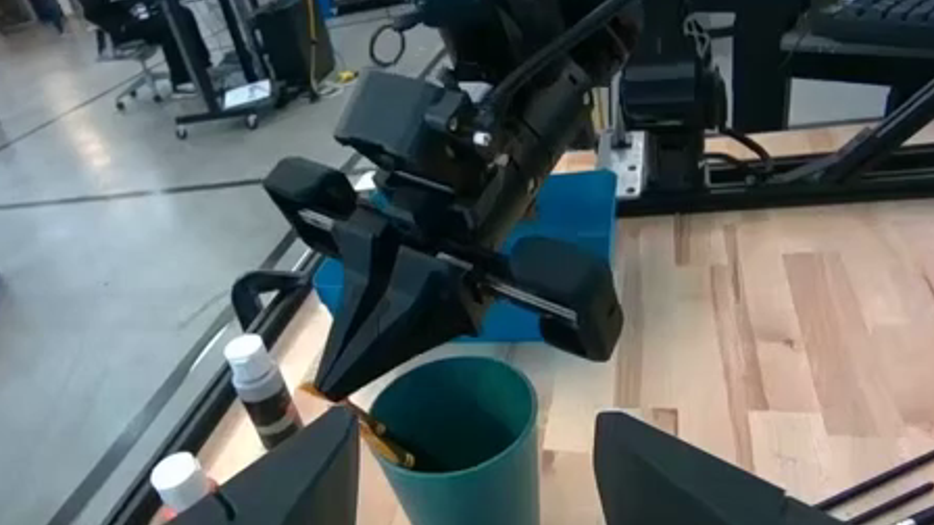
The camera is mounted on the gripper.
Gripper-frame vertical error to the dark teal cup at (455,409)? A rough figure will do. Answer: down by 12cm
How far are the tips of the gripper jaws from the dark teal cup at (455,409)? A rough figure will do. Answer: around 27cm
